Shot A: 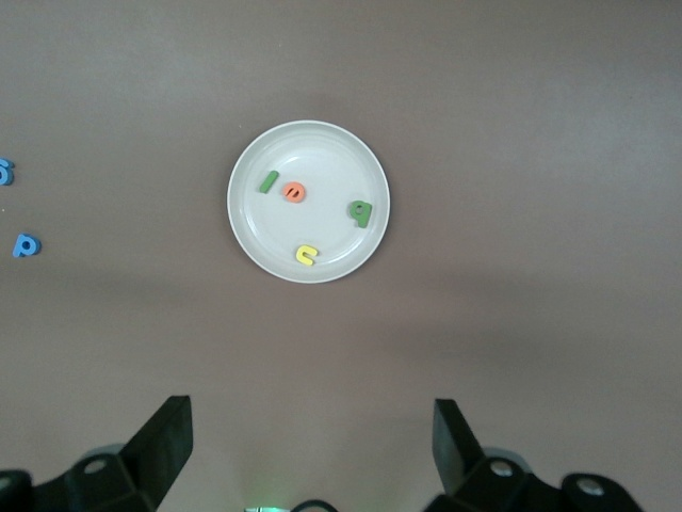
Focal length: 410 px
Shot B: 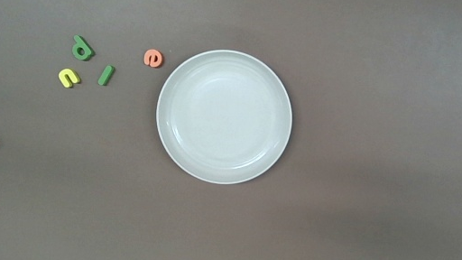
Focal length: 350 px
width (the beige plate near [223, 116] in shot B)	7.9 in
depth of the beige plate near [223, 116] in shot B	20.9 in
